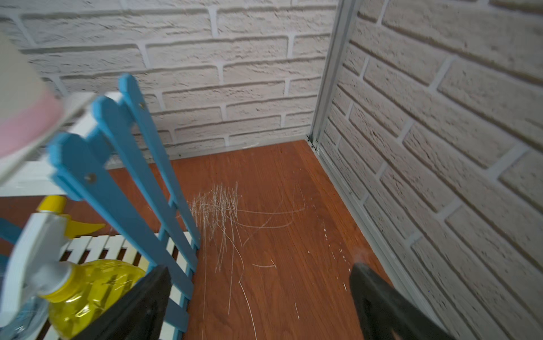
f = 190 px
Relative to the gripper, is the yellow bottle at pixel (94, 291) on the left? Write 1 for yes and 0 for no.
1
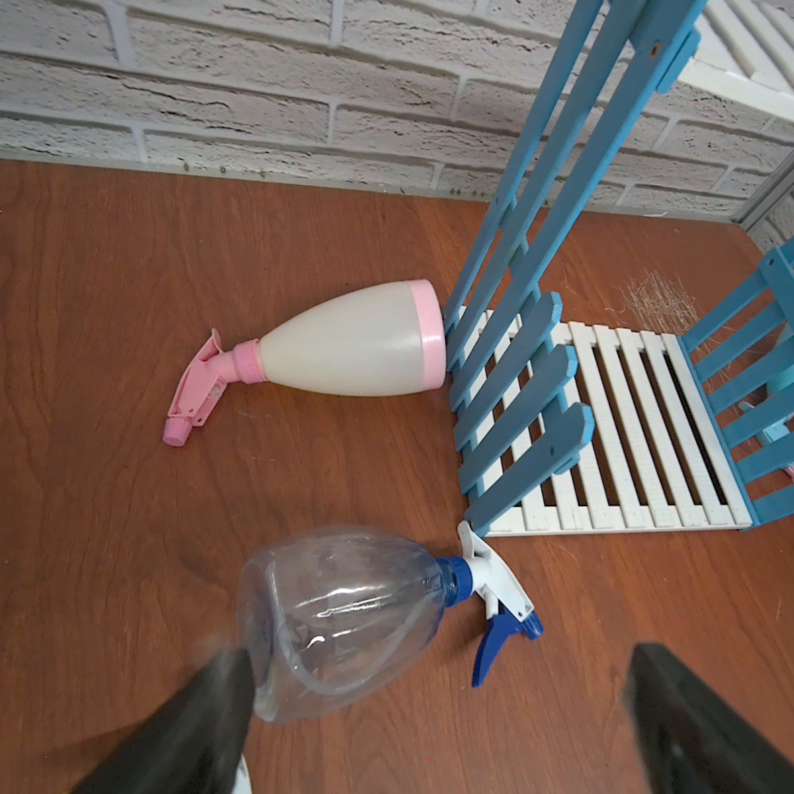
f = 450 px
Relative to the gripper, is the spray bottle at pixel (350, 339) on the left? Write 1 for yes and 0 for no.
1
